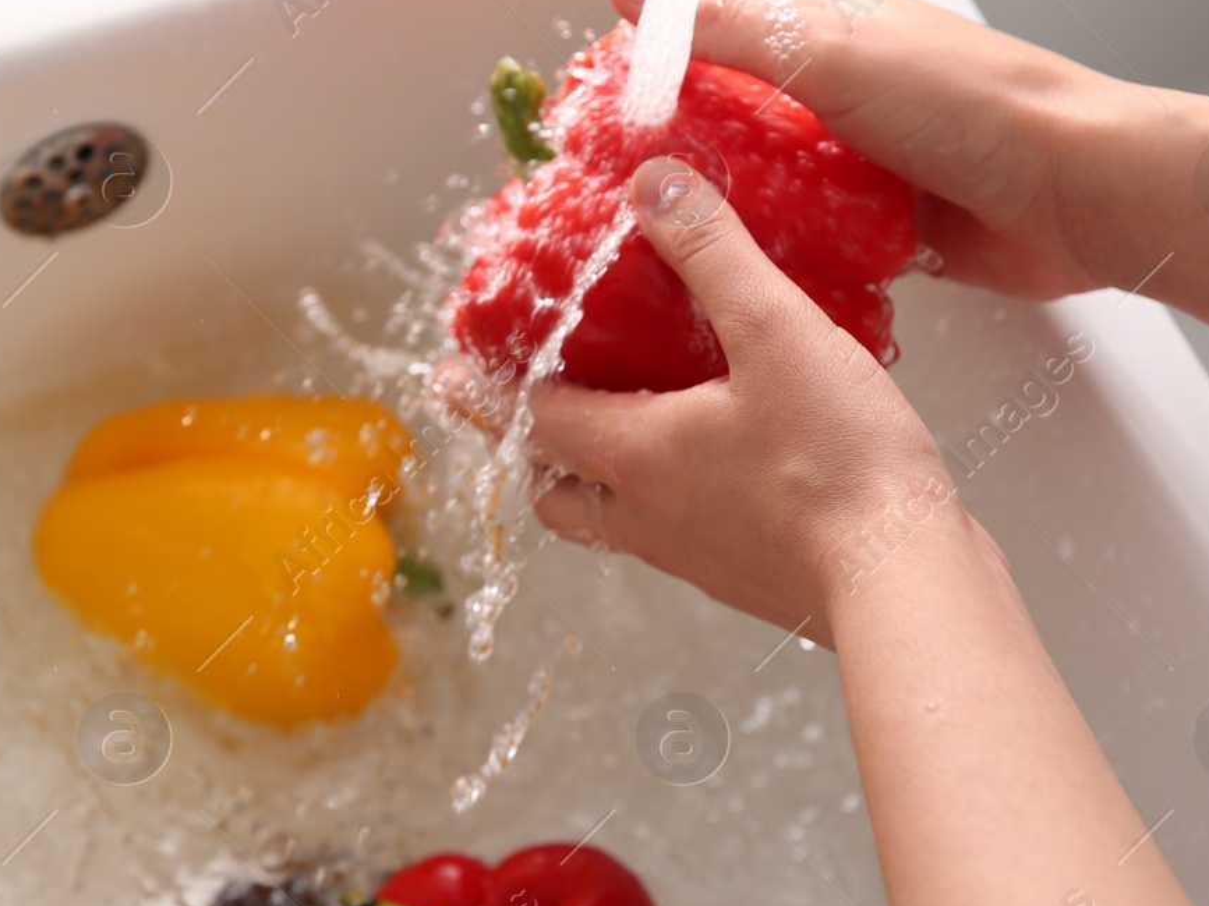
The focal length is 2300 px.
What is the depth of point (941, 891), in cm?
39.7
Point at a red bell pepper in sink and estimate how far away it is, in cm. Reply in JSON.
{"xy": [639, 289], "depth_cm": 47.2}
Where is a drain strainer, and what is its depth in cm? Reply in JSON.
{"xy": [73, 179], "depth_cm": 55.2}
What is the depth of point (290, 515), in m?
0.571
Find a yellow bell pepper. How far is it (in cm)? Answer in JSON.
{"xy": [237, 549], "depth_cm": 57.2}
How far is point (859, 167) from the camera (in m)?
0.495
